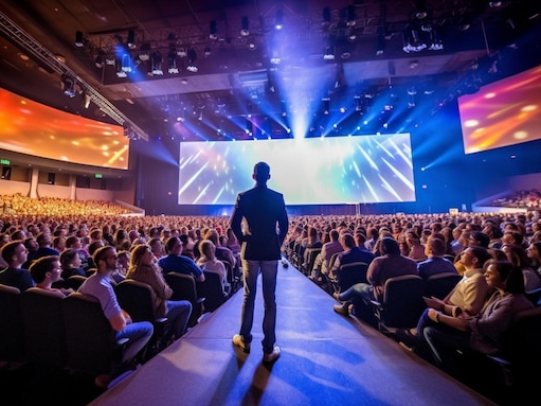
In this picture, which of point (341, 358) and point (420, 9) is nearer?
point (341, 358)

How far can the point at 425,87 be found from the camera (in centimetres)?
1295

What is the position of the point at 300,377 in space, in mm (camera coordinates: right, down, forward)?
(225, 1385, 2083)

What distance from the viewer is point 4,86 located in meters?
13.2

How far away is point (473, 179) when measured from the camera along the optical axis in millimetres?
18582

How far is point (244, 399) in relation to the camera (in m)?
1.82

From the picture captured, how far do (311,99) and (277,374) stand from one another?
13.6 m

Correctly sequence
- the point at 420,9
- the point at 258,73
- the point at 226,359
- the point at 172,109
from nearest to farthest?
1. the point at 226,359
2. the point at 420,9
3. the point at 258,73
4. the point at 172,109

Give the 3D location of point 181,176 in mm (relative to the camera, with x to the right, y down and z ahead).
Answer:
(-6560, -1945, 18493)

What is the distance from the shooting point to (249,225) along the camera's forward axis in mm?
2411

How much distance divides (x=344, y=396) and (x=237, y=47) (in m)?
11.3

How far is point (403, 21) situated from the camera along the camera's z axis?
28.8 feet

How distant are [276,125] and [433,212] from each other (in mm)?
12598

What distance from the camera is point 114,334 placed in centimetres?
193

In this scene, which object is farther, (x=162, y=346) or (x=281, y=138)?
(x=281, y=138)

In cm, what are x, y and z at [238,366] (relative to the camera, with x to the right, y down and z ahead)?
(-28, 139, 220)

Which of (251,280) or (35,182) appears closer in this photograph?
(251,280)

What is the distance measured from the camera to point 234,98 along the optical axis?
1423 centimetres

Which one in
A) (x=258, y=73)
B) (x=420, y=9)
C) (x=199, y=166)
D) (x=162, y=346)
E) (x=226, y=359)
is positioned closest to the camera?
(x=226, y=359)

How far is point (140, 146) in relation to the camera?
2126cm

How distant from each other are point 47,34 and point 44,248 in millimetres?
10092

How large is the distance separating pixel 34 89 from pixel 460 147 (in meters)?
26.3

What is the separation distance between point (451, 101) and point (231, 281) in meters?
16.9
